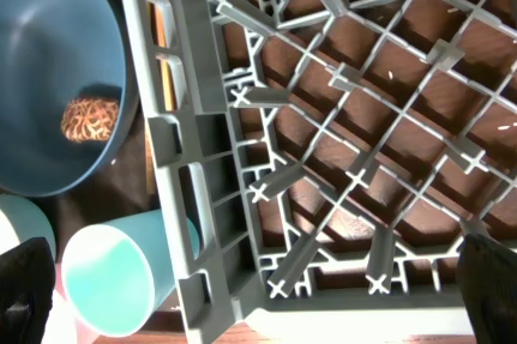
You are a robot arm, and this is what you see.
If the hand keeps moving straight where it points, how far until the fingertips are level with the blue dish at (36, 52)? Answer in a sentence. Answer: That'd be 30.4cm.
Ignoring left-right and up-down, how far ahead of the fingers along the approach axis is the light blue cup at (115, 260)? Tell me briefly. Answer: Around 15.2cm to go.
How far must I translate sideways so my jaws align with the blue dish at (36, 52)? Tell me briefly. Answer: Looks like 22.3cm to the left.
